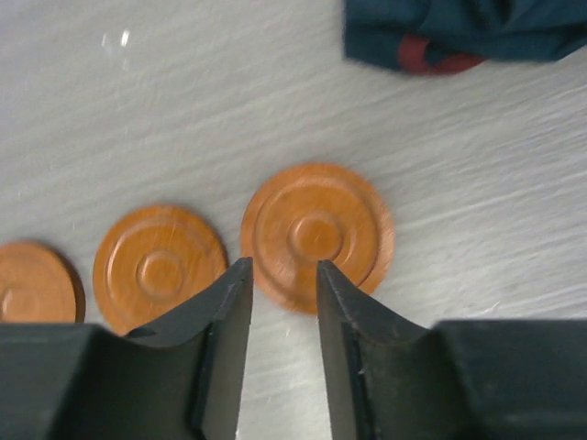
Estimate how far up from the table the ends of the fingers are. 11.8 centimetres
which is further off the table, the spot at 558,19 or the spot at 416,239 the spot at 558,19
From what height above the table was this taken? 26.6 centimetres
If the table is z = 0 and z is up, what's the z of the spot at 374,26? 2.8 centimetres
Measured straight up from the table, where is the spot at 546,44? 1.7 centimetres
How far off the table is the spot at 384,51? 1.8 centimetres
